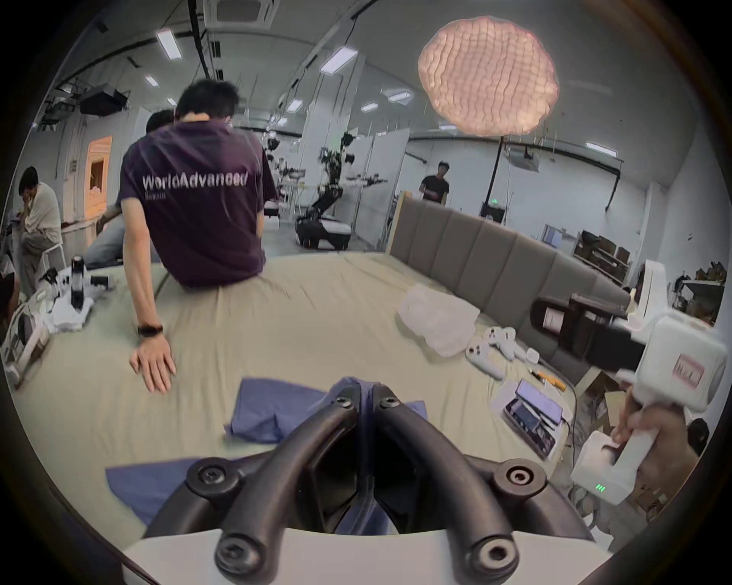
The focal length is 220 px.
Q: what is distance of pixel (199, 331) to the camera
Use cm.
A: Maybe 38.8 cm.
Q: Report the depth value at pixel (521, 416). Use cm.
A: 34.5 cm, roughly.
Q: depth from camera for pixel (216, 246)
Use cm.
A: Looks like 49.3 cm.
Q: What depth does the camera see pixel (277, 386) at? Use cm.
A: Close to 33.7 cm.
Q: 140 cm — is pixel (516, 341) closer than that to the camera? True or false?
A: True
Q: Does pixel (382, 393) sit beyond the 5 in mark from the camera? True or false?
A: False
